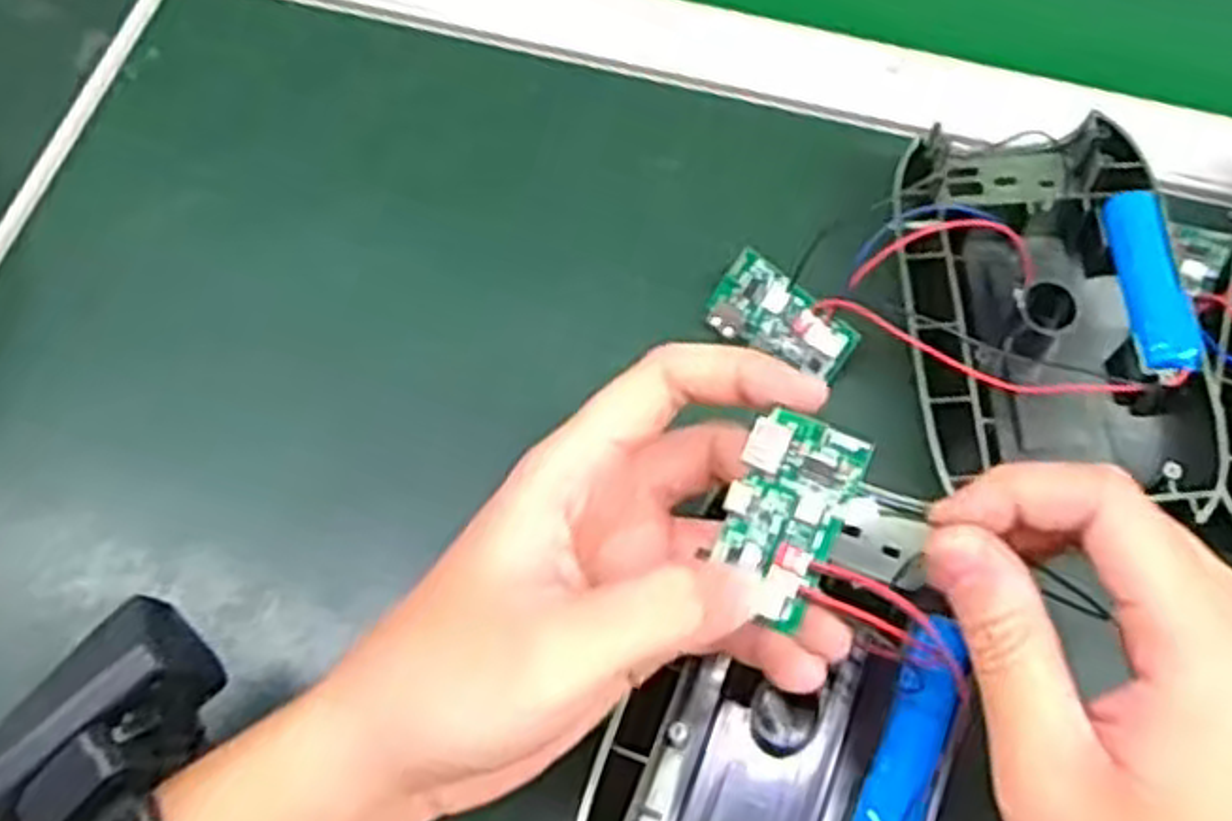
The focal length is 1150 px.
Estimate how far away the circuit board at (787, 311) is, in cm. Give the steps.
Opposite edges: (720, 277), (843, 369)
Physical size ~ 5.7 cm
Size in pixels = sqrt((843 - 720)**2 + (369 - 277)**2) = 154 px
Distance from the camera = focal length * physical size / size in pixels = 1150 * 5.7 / 154 = 42.6 cm
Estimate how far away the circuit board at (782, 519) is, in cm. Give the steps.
Opposite edges: (844, 432), (758, 620)
Physical size ~ 5.5 cm
Size in pixels = sqrt((844 - 758)**2 + (620 - 432)**2) = 207 px
Distance from the camera = focal length * physical size / size in pixels = 1150 * 5.5 / 207 = 30.6 cm
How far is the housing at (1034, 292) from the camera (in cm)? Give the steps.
Opposite edges: (1090, 113), (1090, 463)
Physical size ~ 12.7 cm
Size in pixels = 463 - 113 = 350 px
Distance from the camera = focal length * physical size / size in pixels = 1150 * 12.7 / 350 = 41.7 cm
